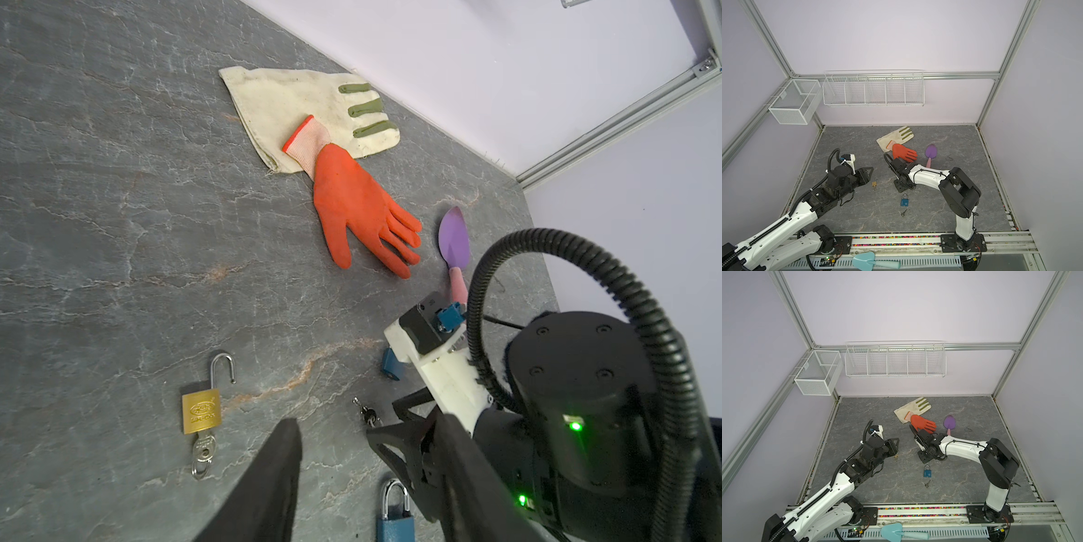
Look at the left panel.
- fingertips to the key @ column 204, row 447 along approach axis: 8.4 centimeters
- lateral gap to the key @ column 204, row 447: left by 11.1 centimeters
